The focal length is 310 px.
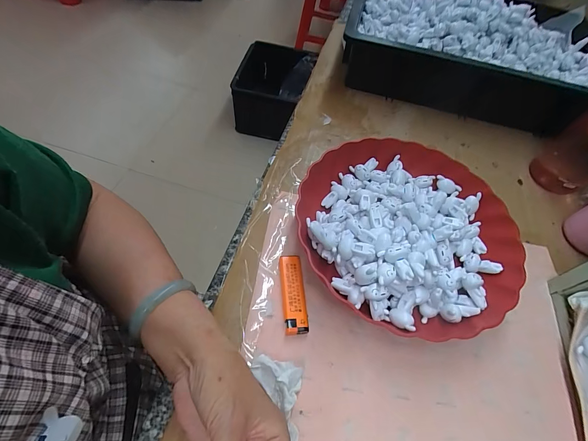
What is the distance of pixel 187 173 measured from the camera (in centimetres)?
133.2

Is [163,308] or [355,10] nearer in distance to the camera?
[163,308]

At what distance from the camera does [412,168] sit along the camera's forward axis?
1.368 feet

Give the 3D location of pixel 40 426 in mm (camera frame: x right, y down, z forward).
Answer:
(-151, 122, 182)

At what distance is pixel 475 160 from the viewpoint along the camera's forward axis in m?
0.481

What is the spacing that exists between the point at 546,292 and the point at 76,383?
0.469 m

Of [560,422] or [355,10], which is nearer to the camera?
[560,422]

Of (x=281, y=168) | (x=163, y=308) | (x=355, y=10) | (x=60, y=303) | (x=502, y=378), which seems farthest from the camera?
(x=355, y=10)

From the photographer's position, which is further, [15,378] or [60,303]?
[60,303]

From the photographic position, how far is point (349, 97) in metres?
0.524

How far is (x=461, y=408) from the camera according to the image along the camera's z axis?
0.932 ft

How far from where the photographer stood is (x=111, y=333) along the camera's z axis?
1.094ft

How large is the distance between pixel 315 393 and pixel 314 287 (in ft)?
0.328

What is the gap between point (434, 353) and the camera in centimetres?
30.7

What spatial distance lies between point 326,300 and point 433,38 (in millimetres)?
493

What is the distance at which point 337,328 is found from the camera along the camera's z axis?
31.0cm

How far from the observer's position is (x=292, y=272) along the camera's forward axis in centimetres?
32.3

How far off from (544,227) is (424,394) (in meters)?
0.300

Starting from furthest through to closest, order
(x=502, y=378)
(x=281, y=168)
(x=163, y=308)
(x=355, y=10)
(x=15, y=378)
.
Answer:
(x=355, y=10) → (x=281, y=168) → (x=502, y=378) → (x=163, y=308) → (x=15, y=378)

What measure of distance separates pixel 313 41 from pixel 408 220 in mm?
2226

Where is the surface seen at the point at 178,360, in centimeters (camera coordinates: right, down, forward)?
(-9.3, 11.3, 24.6)

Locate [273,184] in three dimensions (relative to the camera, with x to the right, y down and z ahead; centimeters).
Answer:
(-2.7, -4.7, 40.4)

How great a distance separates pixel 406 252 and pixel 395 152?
16.4cm
